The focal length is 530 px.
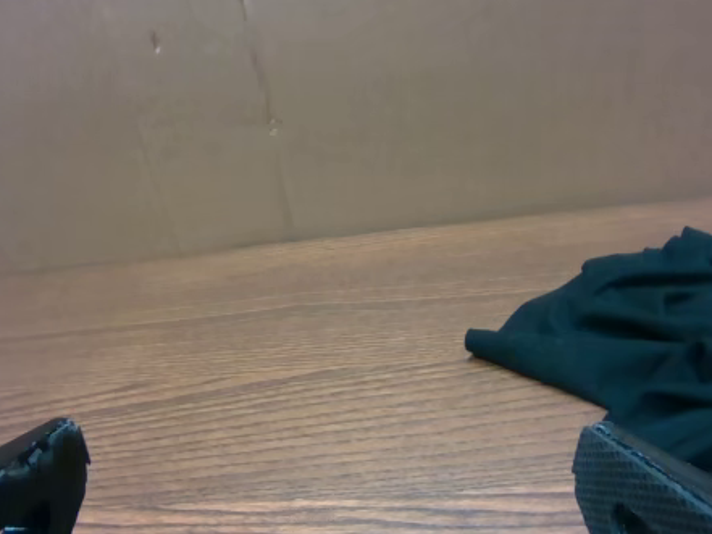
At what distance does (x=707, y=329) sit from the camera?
0.35 meters

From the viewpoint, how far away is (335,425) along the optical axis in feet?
1.19

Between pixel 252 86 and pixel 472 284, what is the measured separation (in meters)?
0.31

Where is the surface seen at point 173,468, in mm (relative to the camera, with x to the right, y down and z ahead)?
(-121, 133, 342)

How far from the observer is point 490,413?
354mm

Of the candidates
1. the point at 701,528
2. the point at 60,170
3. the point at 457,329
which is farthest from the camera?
the point at 60,170

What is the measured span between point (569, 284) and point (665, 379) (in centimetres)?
13.6

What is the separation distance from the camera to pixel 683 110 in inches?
22.94

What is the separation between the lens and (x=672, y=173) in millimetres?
617

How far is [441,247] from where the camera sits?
584 millimetres

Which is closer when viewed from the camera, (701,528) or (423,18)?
(701,528)

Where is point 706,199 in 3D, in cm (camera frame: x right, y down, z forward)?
(39.6, -7.7, 60.7)

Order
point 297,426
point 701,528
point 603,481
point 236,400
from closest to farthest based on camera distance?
1. point 701,528
2. point 603,481
3. point 297,426
4. point 236,400

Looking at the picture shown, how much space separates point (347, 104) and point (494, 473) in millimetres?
409

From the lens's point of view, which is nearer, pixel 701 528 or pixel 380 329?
pixel 701 528

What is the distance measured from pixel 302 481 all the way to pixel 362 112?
399 mm

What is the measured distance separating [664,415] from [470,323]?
0.17 metres

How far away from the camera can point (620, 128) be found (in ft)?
1.94

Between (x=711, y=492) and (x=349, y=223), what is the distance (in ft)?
1.91

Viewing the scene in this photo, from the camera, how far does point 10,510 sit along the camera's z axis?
0.07 meters

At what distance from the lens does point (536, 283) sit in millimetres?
493

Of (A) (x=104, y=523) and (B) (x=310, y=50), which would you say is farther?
(B) (x=310, y=50)

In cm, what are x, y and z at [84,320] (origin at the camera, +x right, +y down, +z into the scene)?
(-28.7, 5.6, 53.8)
